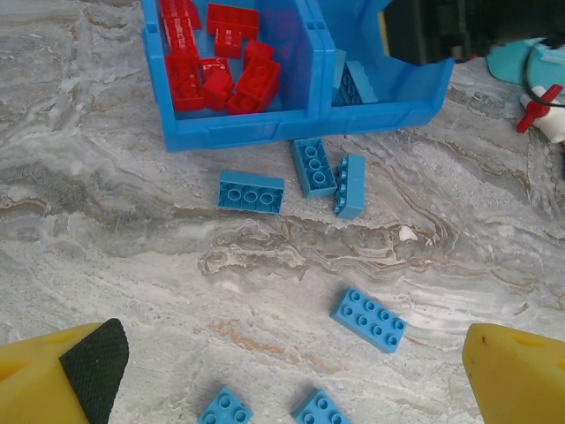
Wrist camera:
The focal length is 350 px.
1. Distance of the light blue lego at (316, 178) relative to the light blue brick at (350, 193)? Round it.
around 4 cm
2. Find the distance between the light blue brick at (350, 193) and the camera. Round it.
around 35 cm
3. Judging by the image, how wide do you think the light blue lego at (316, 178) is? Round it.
around 4 cm
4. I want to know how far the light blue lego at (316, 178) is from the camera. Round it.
around 37 cm
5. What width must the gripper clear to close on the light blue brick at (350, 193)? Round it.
around 3 cm
